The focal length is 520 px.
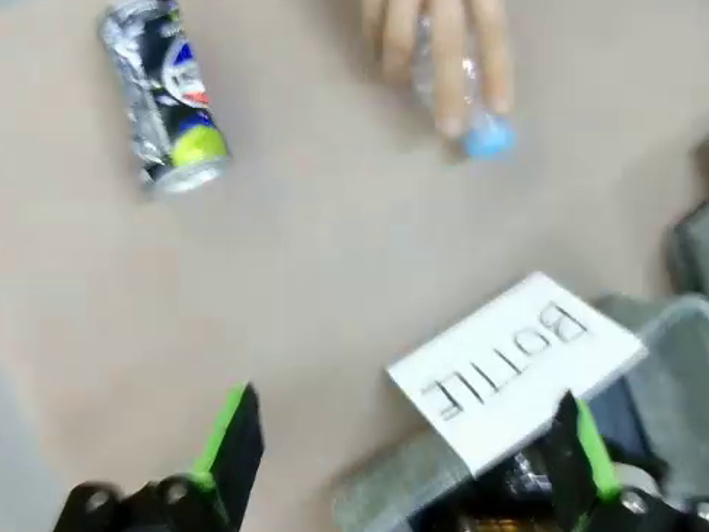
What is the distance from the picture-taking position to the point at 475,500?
0.956 feet

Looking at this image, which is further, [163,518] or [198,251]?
[198,251]

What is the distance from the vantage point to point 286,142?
1.045ft

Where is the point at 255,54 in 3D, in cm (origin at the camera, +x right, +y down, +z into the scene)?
(-6.4, -13.6, 31.6)

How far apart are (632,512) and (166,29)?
0.300m

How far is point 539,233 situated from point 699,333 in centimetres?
14.3

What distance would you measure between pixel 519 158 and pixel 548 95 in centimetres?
6.1

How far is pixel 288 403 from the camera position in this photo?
309 mm

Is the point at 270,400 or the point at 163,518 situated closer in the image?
the point at 163,518

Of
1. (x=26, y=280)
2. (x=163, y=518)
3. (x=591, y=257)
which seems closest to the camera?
(x=163, y=518)

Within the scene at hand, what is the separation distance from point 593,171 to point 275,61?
9.78 inches

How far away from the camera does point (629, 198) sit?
38.5 cm

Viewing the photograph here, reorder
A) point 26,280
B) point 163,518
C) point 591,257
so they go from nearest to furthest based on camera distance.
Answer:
point 163,518
point 26,280
point 591,257

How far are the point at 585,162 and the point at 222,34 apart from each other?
0.916 ft

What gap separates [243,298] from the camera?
30.6 centimetres

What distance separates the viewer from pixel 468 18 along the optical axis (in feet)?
0.875

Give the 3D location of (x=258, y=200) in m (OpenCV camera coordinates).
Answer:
(-0.058, -0.040, 0.312)

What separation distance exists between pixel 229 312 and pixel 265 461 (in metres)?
0.093

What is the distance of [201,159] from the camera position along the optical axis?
26.4 centimetres

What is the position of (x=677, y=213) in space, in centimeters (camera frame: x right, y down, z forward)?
(28.3, -5.0, 40.1)

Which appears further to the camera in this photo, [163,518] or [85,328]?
[85,328]

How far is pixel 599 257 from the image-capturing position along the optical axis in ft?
1.227

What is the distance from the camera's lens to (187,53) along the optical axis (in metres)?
0.270
